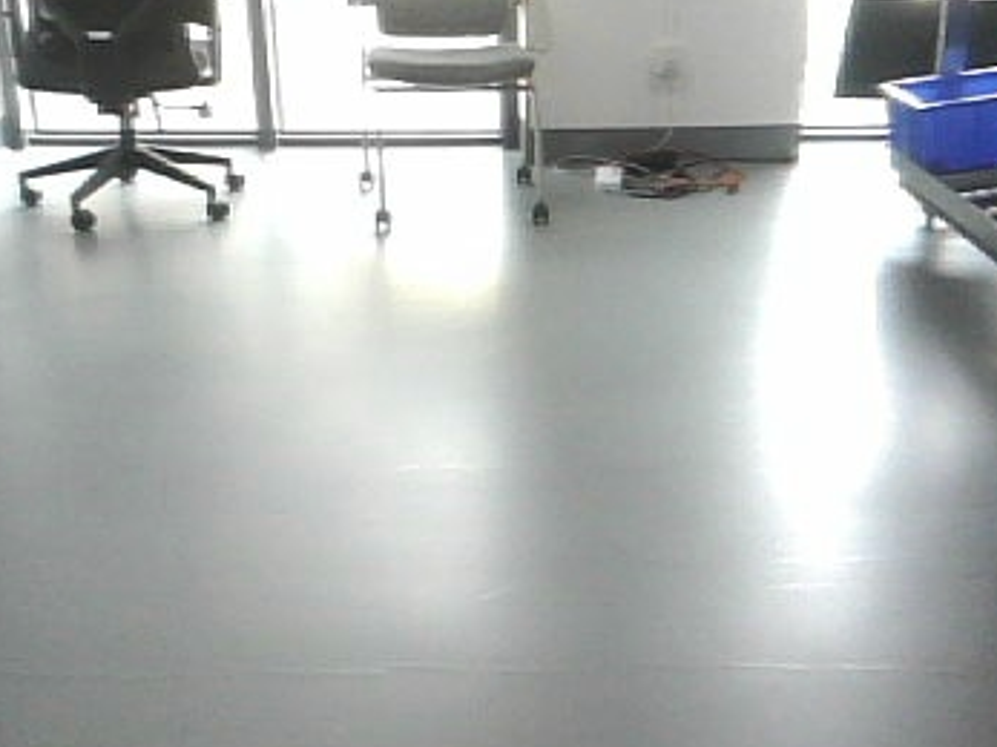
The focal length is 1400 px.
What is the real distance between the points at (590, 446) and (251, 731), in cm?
92.3
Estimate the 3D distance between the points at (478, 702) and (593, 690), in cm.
14.4
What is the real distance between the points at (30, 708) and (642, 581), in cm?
84.8
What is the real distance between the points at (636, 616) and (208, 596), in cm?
59.5
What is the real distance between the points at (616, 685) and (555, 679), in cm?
7.7
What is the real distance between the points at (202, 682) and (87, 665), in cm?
18.0
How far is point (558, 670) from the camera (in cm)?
179.7
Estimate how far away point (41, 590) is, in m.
2.016
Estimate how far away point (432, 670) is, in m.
1.793
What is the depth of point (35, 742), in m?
1.642
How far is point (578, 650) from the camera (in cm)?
183.0
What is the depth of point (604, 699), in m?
1.722
